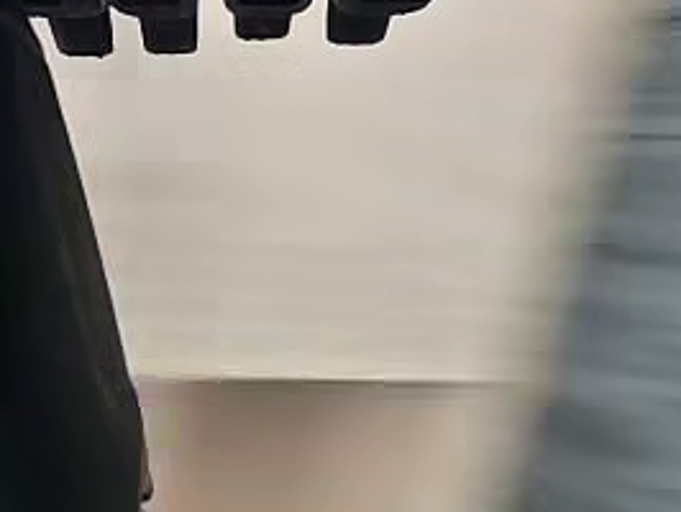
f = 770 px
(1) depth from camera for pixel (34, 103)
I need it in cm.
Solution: 6.0 centimeters
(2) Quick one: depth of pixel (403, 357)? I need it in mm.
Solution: 537 millimeters
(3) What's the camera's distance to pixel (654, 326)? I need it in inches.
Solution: 25.0 inches
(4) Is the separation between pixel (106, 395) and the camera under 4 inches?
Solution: Yes
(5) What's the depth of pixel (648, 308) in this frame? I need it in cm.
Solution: 63.9 centimeters
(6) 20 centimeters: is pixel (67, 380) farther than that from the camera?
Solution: No
